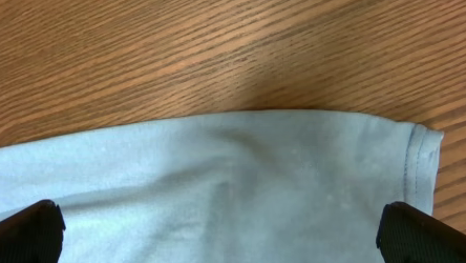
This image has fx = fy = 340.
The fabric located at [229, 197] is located 5in from the end effector's fingertips.
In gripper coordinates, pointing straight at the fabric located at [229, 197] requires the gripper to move down.
